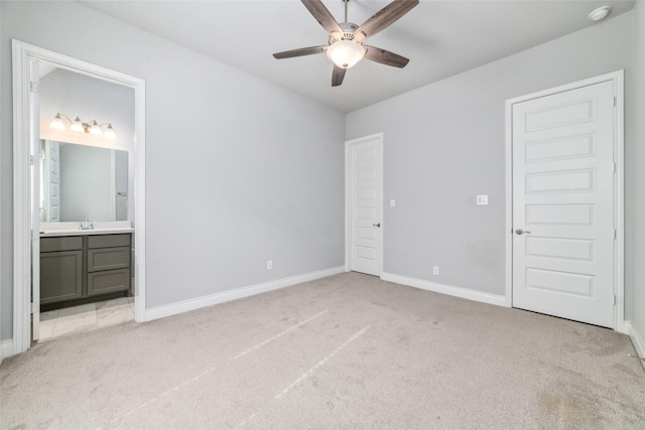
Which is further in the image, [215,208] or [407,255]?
[407,255]

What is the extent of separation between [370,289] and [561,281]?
2.06 metres

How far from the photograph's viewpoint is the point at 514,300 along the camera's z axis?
3.02 meters

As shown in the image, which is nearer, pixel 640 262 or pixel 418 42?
pixel 640 262

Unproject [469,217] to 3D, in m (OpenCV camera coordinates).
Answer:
(1.84, 0.03, 3.37)

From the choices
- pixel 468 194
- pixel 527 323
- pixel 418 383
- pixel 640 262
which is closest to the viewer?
pixel 418 383

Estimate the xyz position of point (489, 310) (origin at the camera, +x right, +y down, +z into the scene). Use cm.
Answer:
(183, 105, 295)

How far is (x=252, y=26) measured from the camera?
254cm

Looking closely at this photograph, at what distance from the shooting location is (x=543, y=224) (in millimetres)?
2834

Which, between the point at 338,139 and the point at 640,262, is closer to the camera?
the point at 640,262

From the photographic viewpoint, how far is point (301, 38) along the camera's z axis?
2.70m

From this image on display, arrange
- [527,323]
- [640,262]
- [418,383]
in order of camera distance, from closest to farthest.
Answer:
[418,383], [640,262], [527,323]

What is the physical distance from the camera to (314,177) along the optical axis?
4.30 m

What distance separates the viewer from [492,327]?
8.27 ft

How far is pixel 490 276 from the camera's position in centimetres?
318

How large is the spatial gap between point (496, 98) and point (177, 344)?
4.13 meters

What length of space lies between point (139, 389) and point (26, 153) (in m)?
1.97

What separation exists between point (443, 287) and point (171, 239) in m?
3.36

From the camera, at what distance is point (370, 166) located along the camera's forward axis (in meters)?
4.54

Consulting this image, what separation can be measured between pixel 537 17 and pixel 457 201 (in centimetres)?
193

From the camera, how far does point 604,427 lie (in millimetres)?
1358

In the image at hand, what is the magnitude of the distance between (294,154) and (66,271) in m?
3.08

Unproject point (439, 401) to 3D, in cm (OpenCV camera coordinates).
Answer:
(67, 107, 154)
